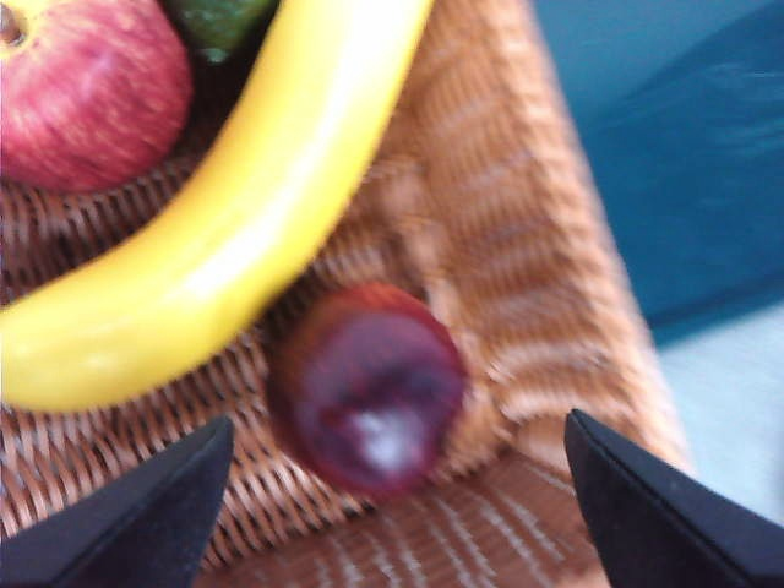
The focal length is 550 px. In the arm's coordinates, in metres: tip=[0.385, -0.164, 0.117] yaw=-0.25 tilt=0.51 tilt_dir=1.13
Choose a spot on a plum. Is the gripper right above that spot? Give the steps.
Plum: pixel (369, 390)
Spot straight below the gripper: (395, 420)
Gap right in the image ≈ -0.007 m
Gap up in the image ≈ 0.007 m
Image right, in the arm's axes = (cos(yaw), sin(yaw)) = (cos(-0.25), sin(-0.25)) = (0.969, -0.247)
Image up, in the arm's axes = (-sin(yaw), cos(yaw)) = (0.247, 0.969)
Move = gap right × image right + gap up × image up = -0.007 × (0.969, -0.247) + 0.007 × (0.247, 0.969) = (-0.005, 0.009) m
Target = tip + move = (0.385, -0.164) + (-0.005, 0.009) = (0.380, -0.155) m
Length of the move = √((-0.005)² + 0.009²) = 0.010 m
Lined up (within 0.02 m)? 0.010 < 0.02, so yes
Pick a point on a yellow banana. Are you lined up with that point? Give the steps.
Yellow banana: pixel (207, 259)
Spot straight below the gripper: (395, 420)
Gap right in the image ≈ -0.053 m
Gap up in the image ≈ 0.044 m
Image right, in the arm's axes = (cos(yaw), sin(yaw)) = (cos(-0.25), sin(-0.25)) = (0.969, -0.247)
Image up, in the arm's axes = (-sin(yaw), cos(yaw)) = (0.247, 0.969)
Move = gap right × image right + gap up × image up = -0.053 × (0.969, -0.247) + 0.044 × (0.247, 0.969) = (-0.040, 0.056) m
Target = tip + move = (0.385, -0.164) + (-0.040, 0.056) = (0.345, -0.108) m
Length of the move = √((-0.040)² + 0.056²) = 0.069 m
Lined up (within 0.02 m)? 0.069 ≥ 0.02, so no
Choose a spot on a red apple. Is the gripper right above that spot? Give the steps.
Red apple: pixel (86, 92)
Spot straight below the gripper: (395, 420)
Gap right in the image ≈ -0.079 m
Gap up in the image ≈ 0.082 m
Image right, in the arm's axes = (cos(yaw), sin(yaw)) = (cos(-0.25), sin(-0.25)) = (0.969, -0.247)
Image up, in the arm's axes = (-sin(yaw), cos(yaw)) = (0.247, 0.969)
Move = gap right × image right + gap up × image up = -0.079 × (0.969, -0.247) + 0.082 × (0.247, 0.969) = (-0.056, 0.099) m
Target = tip + move = (0.385, -0.164) + (-0.056, 0.099) = (0.329, -0.065) m
Length of the move = √((-0.056)² + 0.099²) = 0.114 m
Lined up (within 0.02 m)? 0.114 ≥ 0.02, so no
